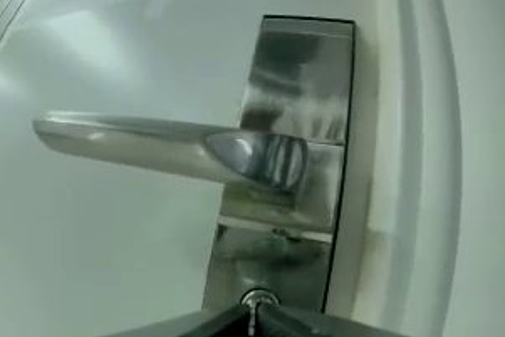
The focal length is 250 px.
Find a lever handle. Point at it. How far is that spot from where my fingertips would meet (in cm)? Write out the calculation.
Where the fingertips would meet: at (240, 303), depth ~ 10.7 cm
Lever handle: at (230, 156), depth ~ 8.8 cm
Forward = object depth - fingertip depth = 8.8 - 10.7 = -1.9 cm
Right of the fingertips ~ -0.2 cm
Down from the fingertips ~ -6.3 cm
Distance = sqrt(forward**2 + right**2 + down**2) = sqrt((-1.9)**2 + (-0.2)**2 + (-6.3)**2) = 6.6 cm
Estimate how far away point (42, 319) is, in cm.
15.8
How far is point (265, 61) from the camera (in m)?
0.161
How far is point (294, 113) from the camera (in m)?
0.148
